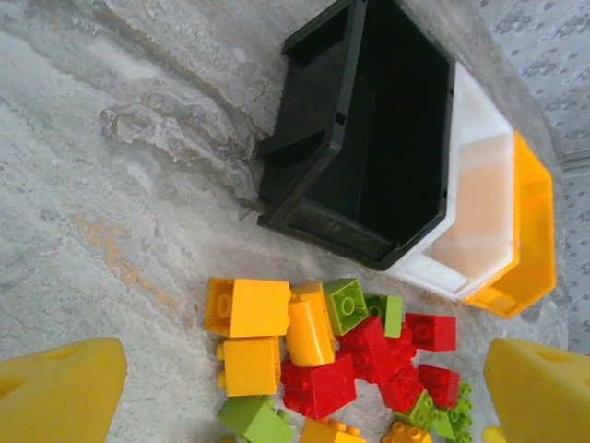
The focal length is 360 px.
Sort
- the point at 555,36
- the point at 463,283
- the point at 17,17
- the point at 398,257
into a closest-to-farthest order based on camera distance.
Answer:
the point at 17,17 < the point at 398,257 < the point at 463,283 < the point at 555,36

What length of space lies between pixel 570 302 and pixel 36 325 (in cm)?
90.2

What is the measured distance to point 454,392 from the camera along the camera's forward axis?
1.087 feet

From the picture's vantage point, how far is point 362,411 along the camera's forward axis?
0.295 metres

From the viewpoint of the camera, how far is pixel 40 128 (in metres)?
0.174

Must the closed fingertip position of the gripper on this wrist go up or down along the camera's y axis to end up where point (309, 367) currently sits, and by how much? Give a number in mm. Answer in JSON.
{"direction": "down", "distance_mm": 58}

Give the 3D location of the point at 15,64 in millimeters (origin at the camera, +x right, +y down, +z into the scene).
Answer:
(-135, -75, 170)

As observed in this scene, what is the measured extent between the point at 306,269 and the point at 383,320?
74 millimetres

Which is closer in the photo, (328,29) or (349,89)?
(349,89)

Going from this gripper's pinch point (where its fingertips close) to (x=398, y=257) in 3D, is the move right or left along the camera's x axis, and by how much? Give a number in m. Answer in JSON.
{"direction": "right", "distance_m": 0.075}

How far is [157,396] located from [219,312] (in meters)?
0.055

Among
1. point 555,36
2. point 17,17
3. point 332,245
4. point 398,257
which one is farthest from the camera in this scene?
point 555,36

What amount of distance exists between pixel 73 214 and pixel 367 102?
259mm

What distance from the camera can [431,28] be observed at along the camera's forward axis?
0.445 m

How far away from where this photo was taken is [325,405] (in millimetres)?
230

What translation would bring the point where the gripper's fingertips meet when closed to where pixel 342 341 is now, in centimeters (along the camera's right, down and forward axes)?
(3.2, 5.6, 18.4)

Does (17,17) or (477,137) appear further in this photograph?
(477,137)

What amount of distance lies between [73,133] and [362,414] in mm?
286

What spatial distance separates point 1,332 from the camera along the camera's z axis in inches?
6.16

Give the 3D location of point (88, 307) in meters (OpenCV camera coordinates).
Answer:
(-0.105, 0.043, 0.178)

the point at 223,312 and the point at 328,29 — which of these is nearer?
the point at 223,312

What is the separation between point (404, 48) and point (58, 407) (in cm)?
30.5

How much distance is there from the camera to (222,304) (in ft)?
0.686

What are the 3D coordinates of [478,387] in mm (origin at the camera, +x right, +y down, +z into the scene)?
(213, 196, 425)

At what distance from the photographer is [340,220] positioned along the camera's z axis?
0.779 ft

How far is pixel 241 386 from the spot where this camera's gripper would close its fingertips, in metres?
0.132

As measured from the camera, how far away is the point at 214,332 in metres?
0.207
